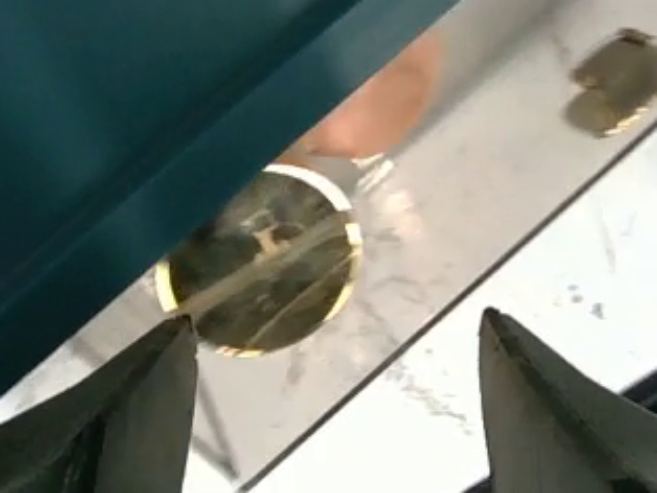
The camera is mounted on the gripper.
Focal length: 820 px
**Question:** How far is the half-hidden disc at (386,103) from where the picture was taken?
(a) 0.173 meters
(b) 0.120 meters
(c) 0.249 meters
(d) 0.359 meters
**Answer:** c

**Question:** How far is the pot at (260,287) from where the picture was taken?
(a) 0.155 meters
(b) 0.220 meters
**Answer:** b

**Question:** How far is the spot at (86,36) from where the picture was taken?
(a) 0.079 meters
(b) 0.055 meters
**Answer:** a

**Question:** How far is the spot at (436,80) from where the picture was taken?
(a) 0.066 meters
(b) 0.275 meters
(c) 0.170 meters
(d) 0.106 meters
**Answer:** b

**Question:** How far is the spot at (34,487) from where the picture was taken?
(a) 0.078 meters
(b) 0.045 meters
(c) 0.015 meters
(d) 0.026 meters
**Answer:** a

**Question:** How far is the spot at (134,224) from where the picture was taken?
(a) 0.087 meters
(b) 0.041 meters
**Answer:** a

